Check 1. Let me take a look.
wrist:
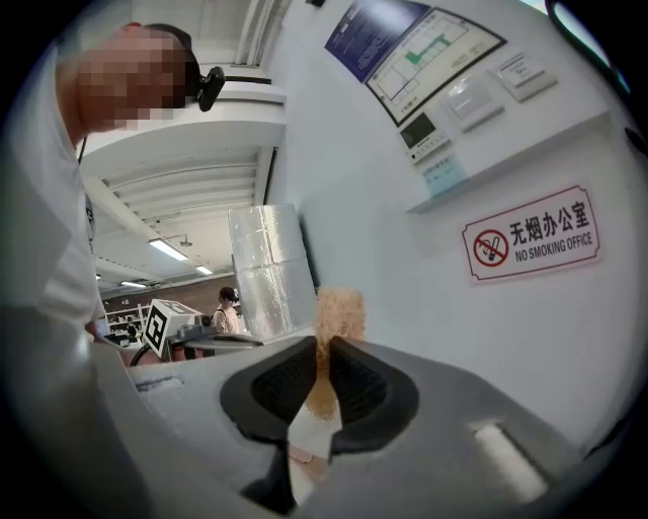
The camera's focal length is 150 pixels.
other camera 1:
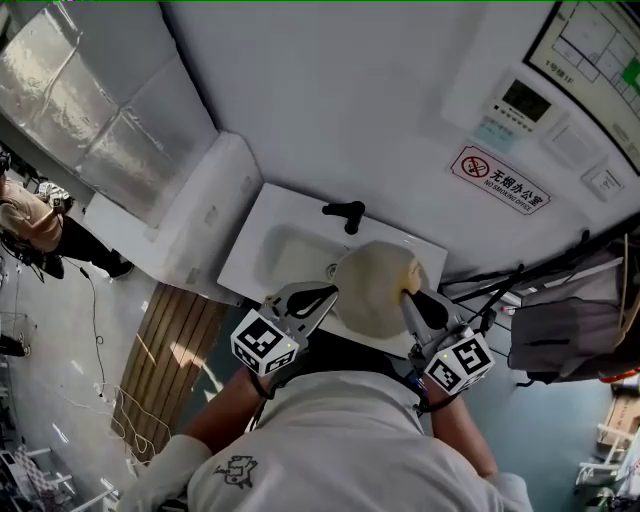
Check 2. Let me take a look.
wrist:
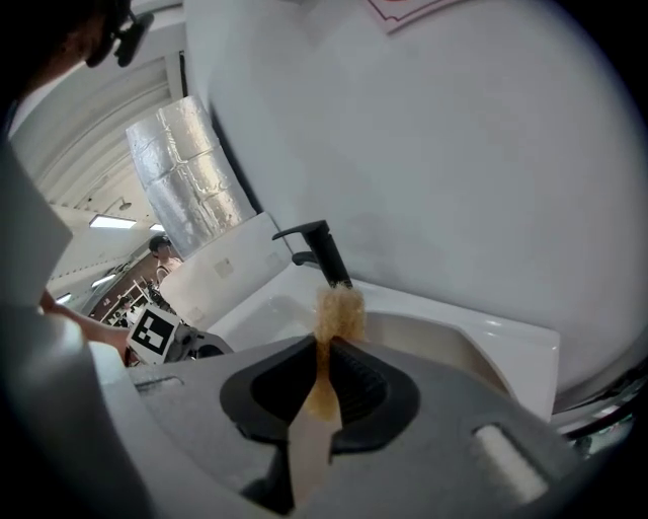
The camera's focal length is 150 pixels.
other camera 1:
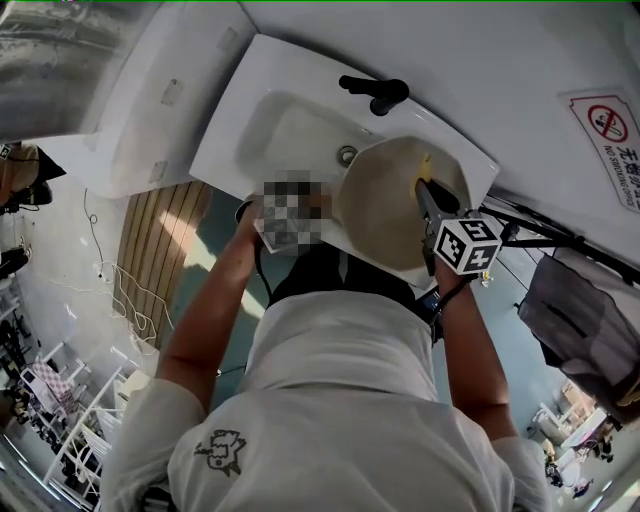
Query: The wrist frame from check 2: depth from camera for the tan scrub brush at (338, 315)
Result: about 111 millimetres
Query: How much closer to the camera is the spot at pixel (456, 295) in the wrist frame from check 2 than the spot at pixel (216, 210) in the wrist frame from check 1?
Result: 1852 millimetres
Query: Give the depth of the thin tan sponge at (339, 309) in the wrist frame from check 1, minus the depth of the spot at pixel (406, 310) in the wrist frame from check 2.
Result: -124 millimetres
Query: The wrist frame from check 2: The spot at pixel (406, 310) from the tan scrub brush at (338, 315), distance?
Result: about 182 millimetres
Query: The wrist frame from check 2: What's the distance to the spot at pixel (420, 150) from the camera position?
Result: about 136 millimetres
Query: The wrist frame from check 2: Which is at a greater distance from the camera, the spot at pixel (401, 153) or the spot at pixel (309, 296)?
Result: the spot at pixel (309, 296)
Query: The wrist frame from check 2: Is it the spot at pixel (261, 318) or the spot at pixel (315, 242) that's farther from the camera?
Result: the spot at pixel (261, 318)
